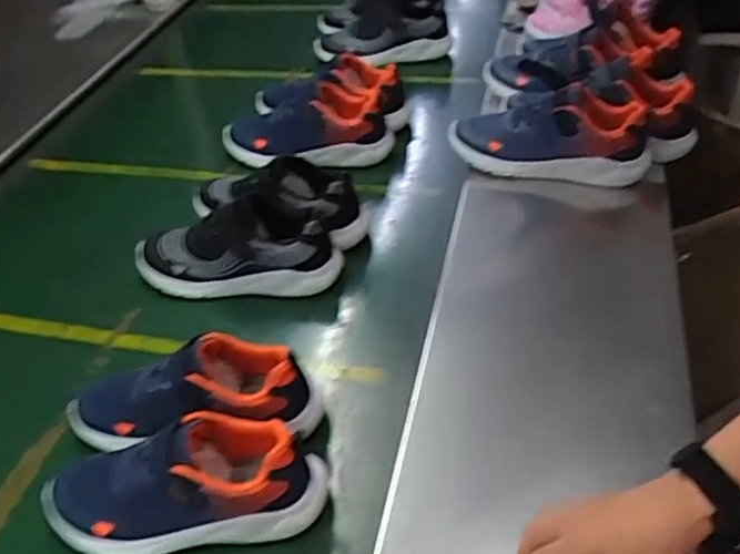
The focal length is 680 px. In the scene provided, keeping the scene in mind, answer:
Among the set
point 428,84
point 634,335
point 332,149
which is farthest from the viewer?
point 428,84

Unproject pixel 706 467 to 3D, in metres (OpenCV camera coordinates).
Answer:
(0.223, 0.126, 0.455)

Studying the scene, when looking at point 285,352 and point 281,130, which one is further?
point 281,130

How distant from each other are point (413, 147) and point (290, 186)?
275mm

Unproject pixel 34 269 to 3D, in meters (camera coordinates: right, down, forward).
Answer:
(-0.576, -0.012, 1.161)

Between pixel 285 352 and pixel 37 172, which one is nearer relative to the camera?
pixel 285 352

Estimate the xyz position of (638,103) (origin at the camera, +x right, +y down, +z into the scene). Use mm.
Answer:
(349, -226, 889)

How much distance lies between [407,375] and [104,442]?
0.33 m

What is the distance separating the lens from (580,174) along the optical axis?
937mm

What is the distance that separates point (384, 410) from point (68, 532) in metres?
0.32

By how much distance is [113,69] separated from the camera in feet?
4.50

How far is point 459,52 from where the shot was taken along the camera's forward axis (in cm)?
142.3

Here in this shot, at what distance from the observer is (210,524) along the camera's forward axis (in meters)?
0.61

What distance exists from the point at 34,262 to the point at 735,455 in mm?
1087

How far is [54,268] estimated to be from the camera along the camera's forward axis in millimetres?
1169

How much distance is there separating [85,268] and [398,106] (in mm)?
612

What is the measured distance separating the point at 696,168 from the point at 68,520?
3.954ft

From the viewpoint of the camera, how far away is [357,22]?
4.529 feet

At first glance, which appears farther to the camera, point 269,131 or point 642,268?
point 269,131

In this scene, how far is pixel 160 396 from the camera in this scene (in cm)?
66.6

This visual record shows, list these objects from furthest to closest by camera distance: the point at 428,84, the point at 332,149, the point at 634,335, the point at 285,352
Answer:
the point at 428,84 > the point at 332,149 > the point at 634,335 > the point at 285,352

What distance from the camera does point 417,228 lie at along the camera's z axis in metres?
0.99

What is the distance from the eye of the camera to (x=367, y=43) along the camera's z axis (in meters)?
1.35
